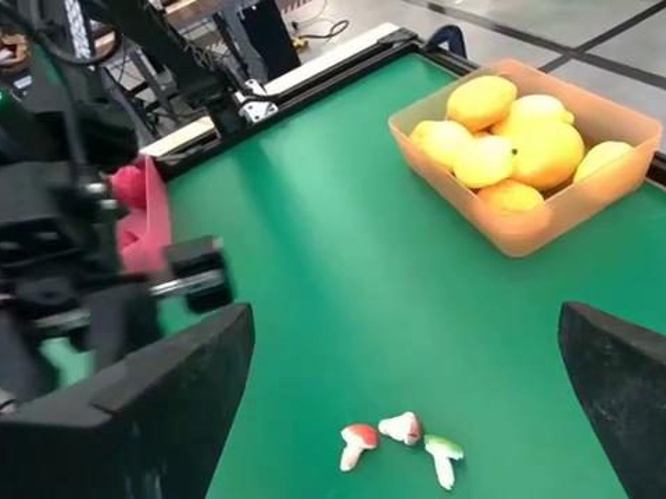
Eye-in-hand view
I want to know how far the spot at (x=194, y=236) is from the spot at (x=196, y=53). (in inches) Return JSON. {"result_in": 10.7}
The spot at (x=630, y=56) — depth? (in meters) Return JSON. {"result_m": 2.042}
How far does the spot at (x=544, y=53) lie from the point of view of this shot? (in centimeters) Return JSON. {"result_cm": 232.2}
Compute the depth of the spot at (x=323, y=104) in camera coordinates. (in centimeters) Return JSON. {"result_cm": 82.3}
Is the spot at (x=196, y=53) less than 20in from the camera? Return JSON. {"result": false}
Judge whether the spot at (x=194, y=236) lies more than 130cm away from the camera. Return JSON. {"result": false}
